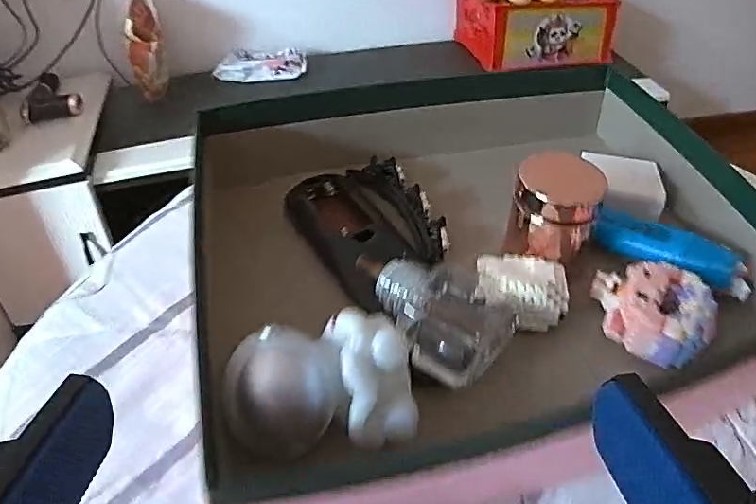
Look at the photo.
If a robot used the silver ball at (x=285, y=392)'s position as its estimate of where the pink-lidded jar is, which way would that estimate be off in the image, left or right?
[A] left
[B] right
[A] left
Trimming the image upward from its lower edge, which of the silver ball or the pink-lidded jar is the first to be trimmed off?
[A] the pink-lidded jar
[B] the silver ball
[B] the silver ball
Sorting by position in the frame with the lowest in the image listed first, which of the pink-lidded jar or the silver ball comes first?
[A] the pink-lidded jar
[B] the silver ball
[B] the silver ball
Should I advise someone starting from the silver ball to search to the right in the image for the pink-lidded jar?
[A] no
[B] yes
[B] yes
